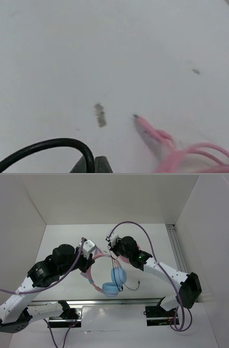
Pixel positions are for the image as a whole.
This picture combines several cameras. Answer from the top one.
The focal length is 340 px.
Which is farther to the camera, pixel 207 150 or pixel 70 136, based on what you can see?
pixel 207 150

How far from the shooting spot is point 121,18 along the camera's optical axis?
19.94 inches

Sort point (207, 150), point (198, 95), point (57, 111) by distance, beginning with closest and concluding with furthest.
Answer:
point (57, 111), point (207, 150), point (198, 95)

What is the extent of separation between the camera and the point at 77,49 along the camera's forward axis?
1.514 feet

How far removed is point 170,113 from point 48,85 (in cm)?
16.6

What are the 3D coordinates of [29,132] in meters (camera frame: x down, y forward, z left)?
(0.054, 0.394, 0.099)

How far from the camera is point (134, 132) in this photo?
0.43 meters

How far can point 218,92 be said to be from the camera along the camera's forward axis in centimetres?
50.4

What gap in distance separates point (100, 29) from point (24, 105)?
0.15m

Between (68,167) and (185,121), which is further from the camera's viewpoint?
(185,121)

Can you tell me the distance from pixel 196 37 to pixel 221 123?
0.14 meters

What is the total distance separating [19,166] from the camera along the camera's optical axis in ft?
1.23

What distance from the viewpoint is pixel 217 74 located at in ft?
1.70

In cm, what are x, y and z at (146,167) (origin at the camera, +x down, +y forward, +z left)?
(10.1, 42.1, -4.0)

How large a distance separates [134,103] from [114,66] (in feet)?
0.19

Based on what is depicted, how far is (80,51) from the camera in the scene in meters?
0.46

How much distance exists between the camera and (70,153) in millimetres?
398
